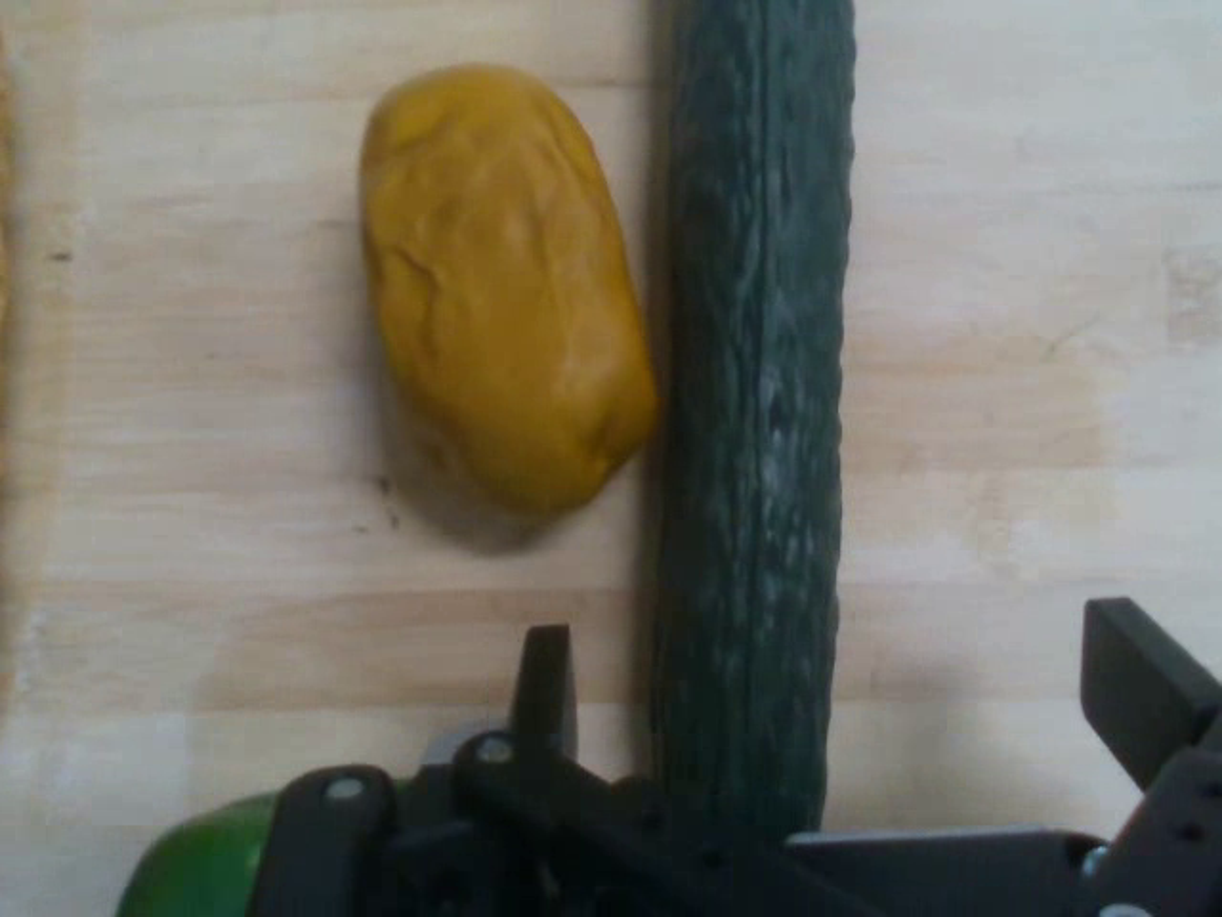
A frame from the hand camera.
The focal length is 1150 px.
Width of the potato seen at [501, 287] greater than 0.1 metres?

No

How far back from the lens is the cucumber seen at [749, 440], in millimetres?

216 millimetres

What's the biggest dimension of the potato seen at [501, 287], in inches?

3.5 inches

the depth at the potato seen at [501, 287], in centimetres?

20.7 centimetres

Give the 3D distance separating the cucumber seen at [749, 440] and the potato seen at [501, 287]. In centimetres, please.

5.4 centimetres

